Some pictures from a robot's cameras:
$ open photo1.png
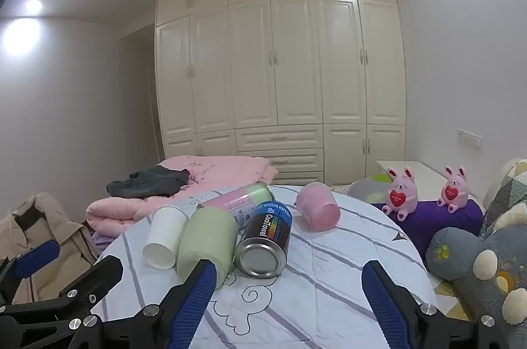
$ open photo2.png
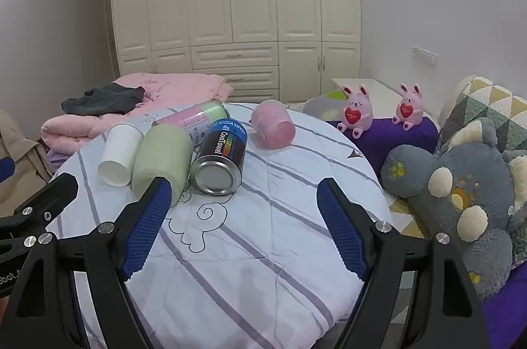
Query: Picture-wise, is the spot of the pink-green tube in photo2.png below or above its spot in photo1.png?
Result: above
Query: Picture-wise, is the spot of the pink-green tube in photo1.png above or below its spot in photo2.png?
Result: below
